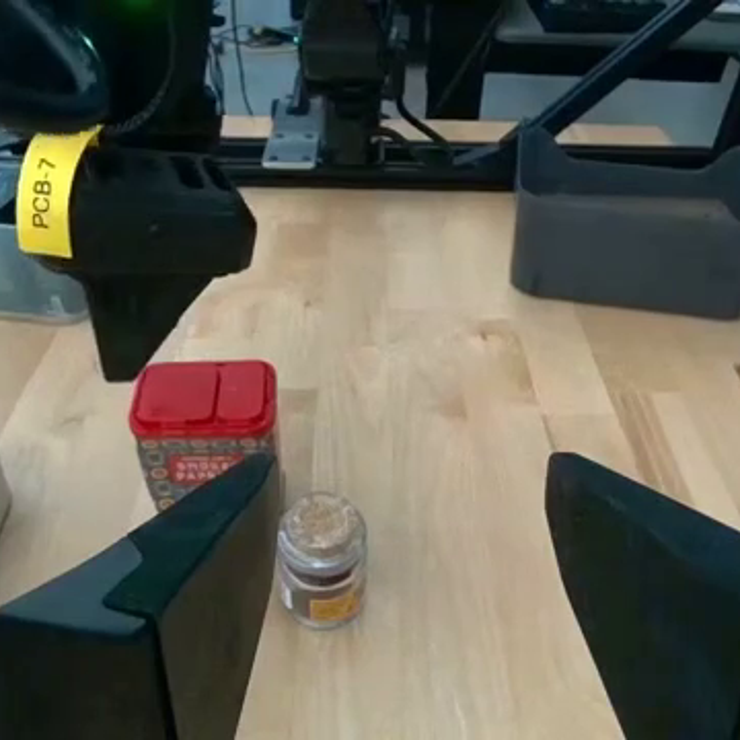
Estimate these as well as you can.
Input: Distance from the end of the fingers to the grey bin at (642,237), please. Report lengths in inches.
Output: 16.4
